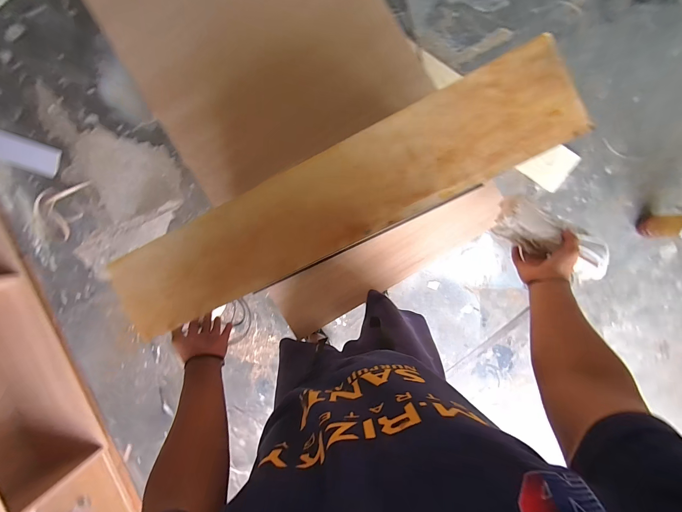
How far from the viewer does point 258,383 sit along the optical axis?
1.39 meters

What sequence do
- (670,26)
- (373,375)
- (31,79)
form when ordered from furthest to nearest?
(31,79)
(670,26)
(373,375)

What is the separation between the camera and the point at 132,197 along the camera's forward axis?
141.5 centimetres

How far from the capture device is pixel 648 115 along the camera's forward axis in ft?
4.08

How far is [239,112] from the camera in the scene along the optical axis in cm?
82.2

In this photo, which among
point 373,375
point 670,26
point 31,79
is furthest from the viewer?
point 31,79

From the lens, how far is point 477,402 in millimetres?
1249

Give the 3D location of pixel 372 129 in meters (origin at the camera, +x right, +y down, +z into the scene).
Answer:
(0.042, -0.171, 0.401)

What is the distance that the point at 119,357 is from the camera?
1481mm

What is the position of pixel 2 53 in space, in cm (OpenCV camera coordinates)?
(-170.3, -101.8, 148.4)

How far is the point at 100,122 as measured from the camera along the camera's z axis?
142.0cm

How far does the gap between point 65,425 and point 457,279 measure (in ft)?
7.17

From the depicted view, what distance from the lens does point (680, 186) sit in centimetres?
112.7

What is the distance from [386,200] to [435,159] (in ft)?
0.27

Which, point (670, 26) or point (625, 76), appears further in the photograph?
point (625, 76)

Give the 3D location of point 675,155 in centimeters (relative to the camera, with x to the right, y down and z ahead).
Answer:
(125.5, -37.7, 110.5)

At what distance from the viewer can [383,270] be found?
84.0 cm

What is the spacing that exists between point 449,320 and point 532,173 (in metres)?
0.69

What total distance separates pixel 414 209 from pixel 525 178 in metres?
1.07

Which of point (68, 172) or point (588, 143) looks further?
point (68, 172)

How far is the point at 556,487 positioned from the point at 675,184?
61.42 inches

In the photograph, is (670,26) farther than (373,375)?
Yes

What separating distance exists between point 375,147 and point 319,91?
21.22 inches
